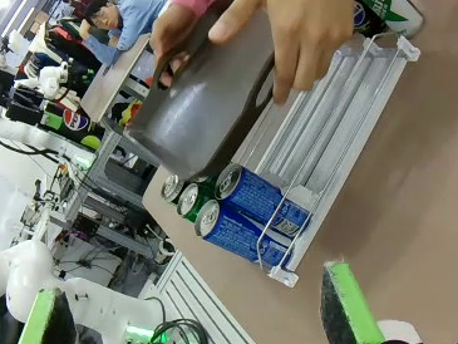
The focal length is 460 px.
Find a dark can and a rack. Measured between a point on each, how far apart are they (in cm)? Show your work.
Dark can: at (191, 210), depth ~ 62.6 cm
Rack: at (310, 143), depth ~ 71.1 cm
Gap in the image plane ~ 20.4 cm
Depth gap = 71.1 - 62.6 = 8.5 cm
Distance = sqrt(gap in the image plane**2 + depth gap**2) = sqrt(20.4**2 + 8.5**2) = 22.1 cm
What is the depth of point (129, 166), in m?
3.289
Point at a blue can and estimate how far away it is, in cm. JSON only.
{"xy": [246, 191], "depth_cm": 56.3}
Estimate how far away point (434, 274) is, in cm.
43.0
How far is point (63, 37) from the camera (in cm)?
376.0
